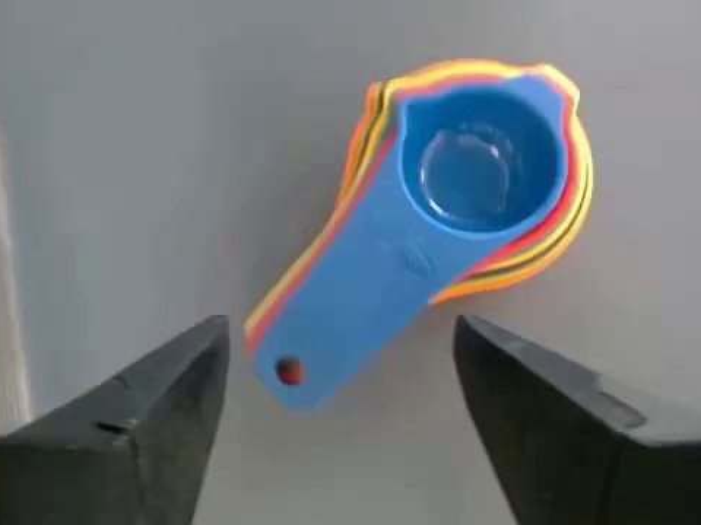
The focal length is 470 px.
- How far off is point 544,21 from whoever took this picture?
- ~255 millimeters.
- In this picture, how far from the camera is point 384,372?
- ~226 millimeters.
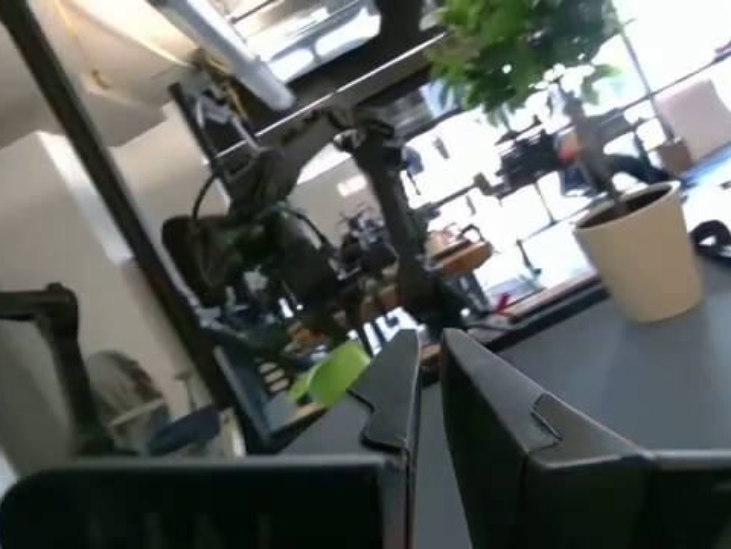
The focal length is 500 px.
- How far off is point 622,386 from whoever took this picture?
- ~493 millimeters.
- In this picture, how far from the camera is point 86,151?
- ~784 millimeters.
